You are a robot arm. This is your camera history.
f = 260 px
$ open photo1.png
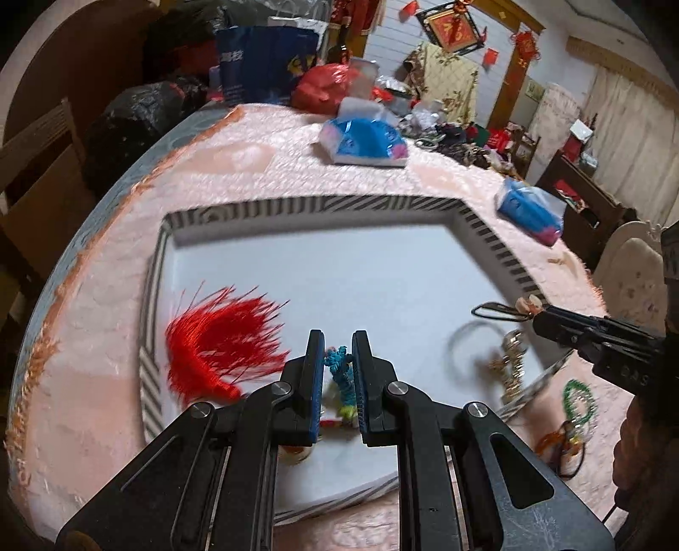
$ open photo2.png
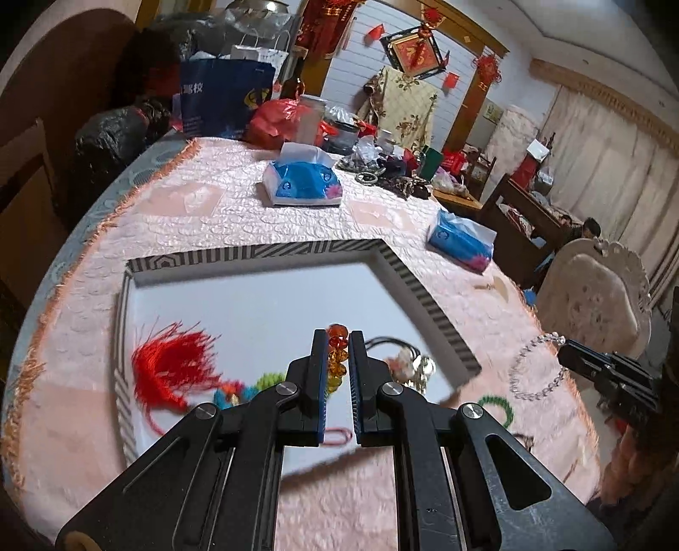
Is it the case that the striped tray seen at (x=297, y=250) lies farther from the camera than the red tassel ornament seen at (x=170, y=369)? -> yes
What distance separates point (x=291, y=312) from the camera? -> The depth is 27 cm.
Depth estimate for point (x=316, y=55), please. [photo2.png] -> Depth: 187 cm.
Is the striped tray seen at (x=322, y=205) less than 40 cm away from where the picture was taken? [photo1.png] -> yes
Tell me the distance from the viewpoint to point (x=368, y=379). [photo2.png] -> 8 cm, roughly.
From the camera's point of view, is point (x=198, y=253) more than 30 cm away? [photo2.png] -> no
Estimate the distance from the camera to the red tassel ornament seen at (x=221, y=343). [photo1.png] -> That's 16 cm.
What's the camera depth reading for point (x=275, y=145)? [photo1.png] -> It's roughly 39 cm from the lens.
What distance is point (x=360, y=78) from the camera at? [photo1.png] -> The camera is 49 cm from point (x=360, y=78).
